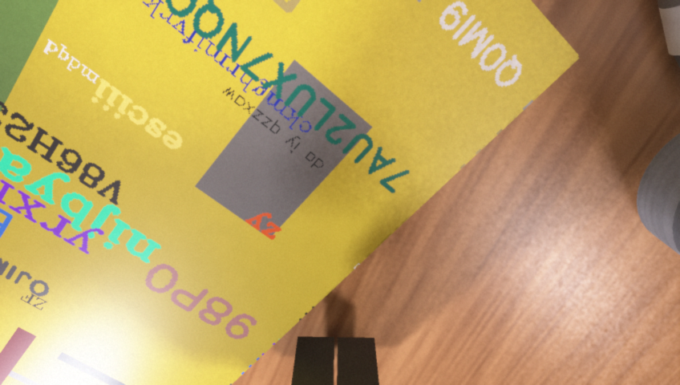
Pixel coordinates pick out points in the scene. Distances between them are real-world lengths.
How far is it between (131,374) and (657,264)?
174 millimetres

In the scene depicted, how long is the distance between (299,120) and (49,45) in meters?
0.057

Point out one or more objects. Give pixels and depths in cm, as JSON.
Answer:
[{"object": "book", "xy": [227, 164], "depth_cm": 10.4}]

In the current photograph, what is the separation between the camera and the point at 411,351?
15.1 cm

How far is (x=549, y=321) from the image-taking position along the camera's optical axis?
14.5 centimetres

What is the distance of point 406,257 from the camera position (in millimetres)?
133

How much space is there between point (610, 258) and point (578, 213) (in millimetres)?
22

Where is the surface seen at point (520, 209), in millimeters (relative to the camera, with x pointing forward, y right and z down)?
(126, 55, 5)

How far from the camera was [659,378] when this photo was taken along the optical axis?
157 mm

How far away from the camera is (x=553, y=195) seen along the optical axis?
0.124 meters

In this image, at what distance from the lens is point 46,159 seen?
0.103 m

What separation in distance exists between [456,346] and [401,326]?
23mm

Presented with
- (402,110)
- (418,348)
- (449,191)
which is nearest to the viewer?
(402,110)

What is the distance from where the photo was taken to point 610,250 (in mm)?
132

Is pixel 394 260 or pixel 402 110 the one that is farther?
pixel 394 260

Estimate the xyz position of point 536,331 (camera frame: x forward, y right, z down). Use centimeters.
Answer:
(14.7, 6.9, 4.9)

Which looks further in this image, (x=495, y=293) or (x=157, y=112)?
(x=495, y=293)

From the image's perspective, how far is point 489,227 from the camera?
0.421 feet
